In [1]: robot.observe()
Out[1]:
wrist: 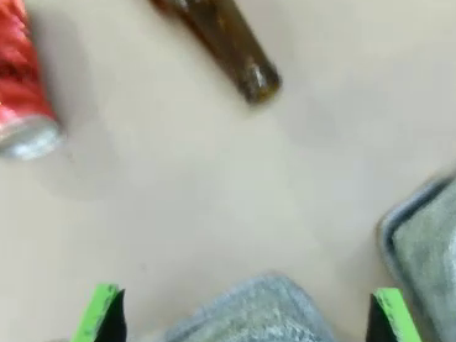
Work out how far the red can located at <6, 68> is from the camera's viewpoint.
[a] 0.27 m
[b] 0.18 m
a

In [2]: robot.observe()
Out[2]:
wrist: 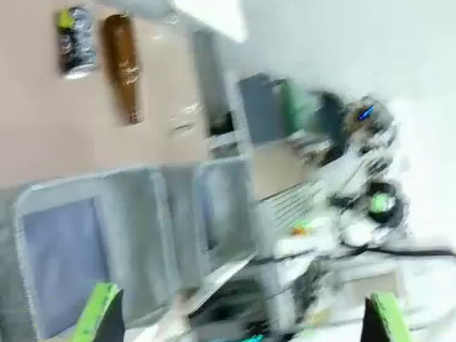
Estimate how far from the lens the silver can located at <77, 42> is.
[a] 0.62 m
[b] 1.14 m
a

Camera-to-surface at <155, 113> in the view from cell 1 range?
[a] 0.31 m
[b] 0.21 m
a

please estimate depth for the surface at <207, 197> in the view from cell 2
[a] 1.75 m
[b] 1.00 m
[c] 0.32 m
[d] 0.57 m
b

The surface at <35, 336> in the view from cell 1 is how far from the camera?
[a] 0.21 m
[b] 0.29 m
b

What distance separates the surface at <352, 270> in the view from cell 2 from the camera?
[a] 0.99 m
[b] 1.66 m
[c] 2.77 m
c

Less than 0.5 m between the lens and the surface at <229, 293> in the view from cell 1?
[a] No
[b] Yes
b

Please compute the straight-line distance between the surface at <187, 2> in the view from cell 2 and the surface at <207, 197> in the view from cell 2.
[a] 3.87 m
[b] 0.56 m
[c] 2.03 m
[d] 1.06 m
b

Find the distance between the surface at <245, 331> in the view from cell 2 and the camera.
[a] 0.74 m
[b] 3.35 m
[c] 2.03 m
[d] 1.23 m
c

